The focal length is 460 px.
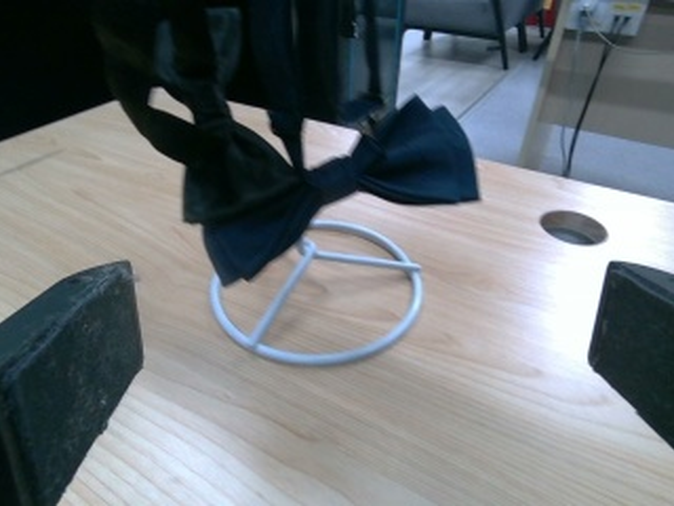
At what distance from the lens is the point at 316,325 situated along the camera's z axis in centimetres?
27.5

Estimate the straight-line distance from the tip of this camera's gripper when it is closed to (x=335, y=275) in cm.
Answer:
19.9

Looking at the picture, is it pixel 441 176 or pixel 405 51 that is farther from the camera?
pixel 405 51

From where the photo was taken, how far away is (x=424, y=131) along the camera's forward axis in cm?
18.7

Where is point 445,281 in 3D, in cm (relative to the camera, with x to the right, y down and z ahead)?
(7.3, 1.9, 30.9)

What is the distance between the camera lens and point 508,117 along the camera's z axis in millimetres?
2270

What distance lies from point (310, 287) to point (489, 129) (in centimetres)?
206.9

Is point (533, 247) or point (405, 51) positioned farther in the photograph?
point (405, 51)

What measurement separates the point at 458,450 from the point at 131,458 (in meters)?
0.15

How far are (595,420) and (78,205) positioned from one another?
39.5 centimetres

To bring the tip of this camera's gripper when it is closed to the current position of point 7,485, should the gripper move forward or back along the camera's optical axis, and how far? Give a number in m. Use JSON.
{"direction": "back", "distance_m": 0.057}

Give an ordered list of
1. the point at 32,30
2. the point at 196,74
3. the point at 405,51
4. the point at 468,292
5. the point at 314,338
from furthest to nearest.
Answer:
the point at 405,51, the point at 32,30, the point at 468,292, the point at 314,338, the point at 196,74

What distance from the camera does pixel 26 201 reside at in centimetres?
38.4

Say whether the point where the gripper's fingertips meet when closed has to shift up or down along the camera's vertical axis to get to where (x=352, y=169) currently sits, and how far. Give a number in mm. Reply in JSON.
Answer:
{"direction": "up", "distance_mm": 39}

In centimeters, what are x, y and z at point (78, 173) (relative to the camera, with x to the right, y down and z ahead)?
(-24.2, -7.4, 42.3)

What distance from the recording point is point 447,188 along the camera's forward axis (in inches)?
7.30

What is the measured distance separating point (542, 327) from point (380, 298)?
0.324 ft

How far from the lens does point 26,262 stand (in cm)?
31.7

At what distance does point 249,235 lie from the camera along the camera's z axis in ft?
0.59

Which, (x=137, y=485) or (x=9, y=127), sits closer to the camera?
(x=137, y=485)

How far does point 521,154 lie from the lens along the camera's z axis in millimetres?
1501

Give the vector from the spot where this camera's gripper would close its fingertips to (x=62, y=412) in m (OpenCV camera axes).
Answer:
(-0.046, 0.016, -0.048)

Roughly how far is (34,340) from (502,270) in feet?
0.99

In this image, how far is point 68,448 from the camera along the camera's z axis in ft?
0.22

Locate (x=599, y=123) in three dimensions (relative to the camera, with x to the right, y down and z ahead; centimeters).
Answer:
(74.5, -36.8, 130.6)

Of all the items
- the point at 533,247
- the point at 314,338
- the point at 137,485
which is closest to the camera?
the point at 137,485

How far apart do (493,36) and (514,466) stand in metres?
3.27
